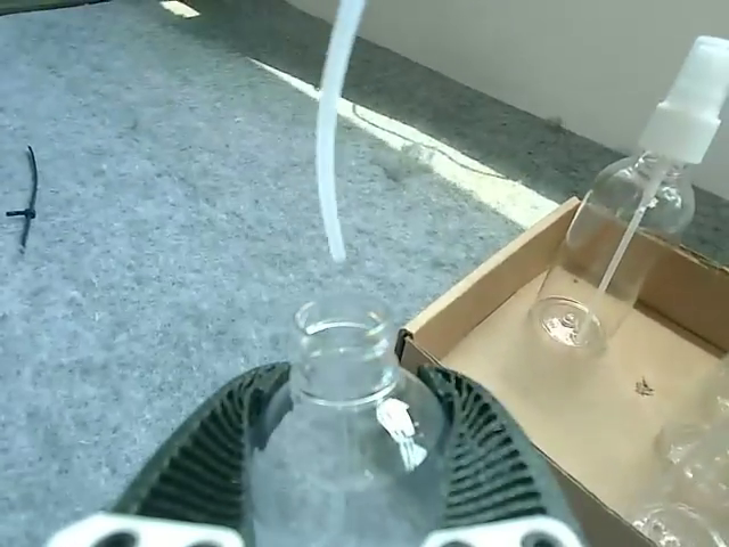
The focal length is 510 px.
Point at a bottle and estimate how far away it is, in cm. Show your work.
Location: (347, 464)
Opposite edges: (260, 421), (445, 421)
Apparent size = 445 - 260 = 185 px
Real size ≈ 3.8 cm
Distance = focal length * real size / apparent size = 510 * 3.8 / 185 = 10.5 cm
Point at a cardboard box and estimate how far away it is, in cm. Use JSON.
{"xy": [594, 415], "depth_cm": 22.9}
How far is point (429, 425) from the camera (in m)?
0.103
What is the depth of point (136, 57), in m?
0.459
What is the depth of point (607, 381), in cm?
24.4
